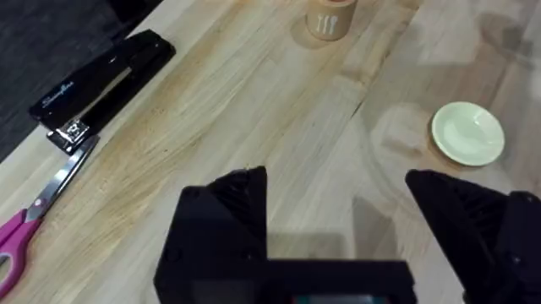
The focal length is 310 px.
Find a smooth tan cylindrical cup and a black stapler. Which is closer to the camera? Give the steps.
Smooth tan cylindrical cup: pixel (328, 19), depth ≈ 38.3 cm
Black stapler: pixel (101, 89), depth ≈ 34.7 cm
Compare the depths: 34.7 < 38.3
Closer to the camera: black stapler
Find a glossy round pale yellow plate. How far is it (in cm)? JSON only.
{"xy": [467, 133], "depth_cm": 35.9}
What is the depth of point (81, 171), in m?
0.353
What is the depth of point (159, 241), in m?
0.324
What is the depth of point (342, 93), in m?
0.386
